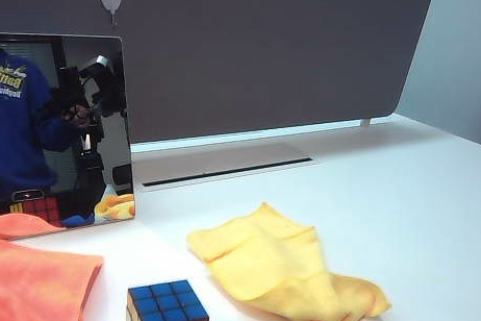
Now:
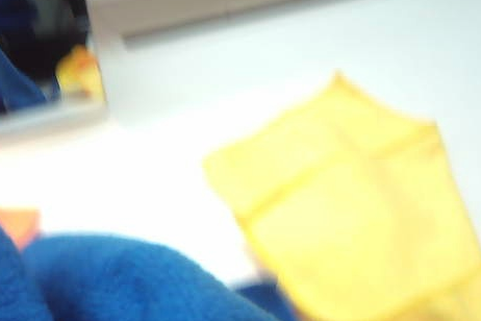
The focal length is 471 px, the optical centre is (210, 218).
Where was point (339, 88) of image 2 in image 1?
[266, 211]
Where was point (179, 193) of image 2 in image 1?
[175, 255]
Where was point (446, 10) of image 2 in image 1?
[340, 177]
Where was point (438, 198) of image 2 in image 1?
[312, 260]
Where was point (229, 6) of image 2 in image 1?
[206, 171]
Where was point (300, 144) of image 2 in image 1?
[241, 235]
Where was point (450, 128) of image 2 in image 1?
[329, 234]
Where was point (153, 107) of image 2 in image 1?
[161, 217]
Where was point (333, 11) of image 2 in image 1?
[270, 176]
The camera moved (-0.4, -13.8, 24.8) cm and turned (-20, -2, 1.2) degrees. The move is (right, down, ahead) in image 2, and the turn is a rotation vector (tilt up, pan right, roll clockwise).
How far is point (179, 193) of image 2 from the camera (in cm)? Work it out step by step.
In image 1: (175, 255)
Lens distortion: small
With the camera's turn undone = (175, 255) rotated by (20, 2, -1.2) degrees = (190, 88)
Parallax in y = 88 - 193 = -105 px
Pixels from centre = 88 - 218 = -130 px
Depth = (focal length × move down - pixels from centre × move ahead) / parallax = (471 × (-13.8) - (-130) × 24.8) / (-105) = (-6499.8 - (-3224)) / (-105) = -3275.8 / (-105) = 31.2 cm
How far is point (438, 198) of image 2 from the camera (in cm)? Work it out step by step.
In image 1: (312, 260)
Lens distortion: small
With the camera's turn undone = (312, 260) rotated by (20, 2, -1.2) degrees = (332, 90)
Parallax in y = 90 - 198 = -108 px
Pixels from centre = 90 - 218 = -128 px
Depth = (focal length × move down - pixels from centre × move ahead) / parallax = (471 × (-13.8) - (-128) × 24.8) / (-108) = (-6499.8 - (-3174.4)) / (-108) = -3325.4 / (-108) = 30.8 cm
